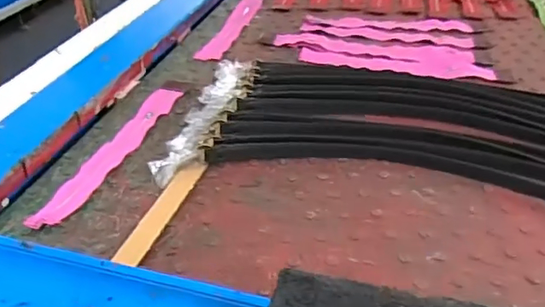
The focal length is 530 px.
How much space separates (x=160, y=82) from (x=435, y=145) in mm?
364

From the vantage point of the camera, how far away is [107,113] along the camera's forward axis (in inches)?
25.10

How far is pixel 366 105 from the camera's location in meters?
0.652

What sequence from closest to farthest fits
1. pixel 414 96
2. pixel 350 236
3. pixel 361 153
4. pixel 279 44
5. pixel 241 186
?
pixel 350 236, pixel 241 186, pixel 361 153, pixel 414 96, pixel 279 44

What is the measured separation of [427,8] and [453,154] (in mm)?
459

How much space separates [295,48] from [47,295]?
0.534 metres

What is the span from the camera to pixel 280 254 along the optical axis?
0.455 m

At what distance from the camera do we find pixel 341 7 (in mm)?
976

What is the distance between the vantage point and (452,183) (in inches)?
20.94

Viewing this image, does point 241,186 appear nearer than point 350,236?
No

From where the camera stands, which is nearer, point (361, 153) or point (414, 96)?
point (361, 153)

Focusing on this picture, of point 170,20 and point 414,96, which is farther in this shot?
point 170,20

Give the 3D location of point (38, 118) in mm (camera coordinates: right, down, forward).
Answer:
(-260, -38, 589)

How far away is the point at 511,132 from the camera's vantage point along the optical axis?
0.612 meters

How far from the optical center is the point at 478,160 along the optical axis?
0.586 metres

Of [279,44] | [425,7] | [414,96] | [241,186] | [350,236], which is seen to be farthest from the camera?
[425,7]

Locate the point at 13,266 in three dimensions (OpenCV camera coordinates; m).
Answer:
(-0.198, 0.087, 0.404)

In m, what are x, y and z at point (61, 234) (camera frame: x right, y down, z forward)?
(-0.187, 0.071, 0.467)

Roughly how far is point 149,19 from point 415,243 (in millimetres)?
603

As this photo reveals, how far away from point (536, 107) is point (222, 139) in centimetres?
38.8

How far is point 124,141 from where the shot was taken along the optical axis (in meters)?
0.591

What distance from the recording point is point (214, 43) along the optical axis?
82.6cm
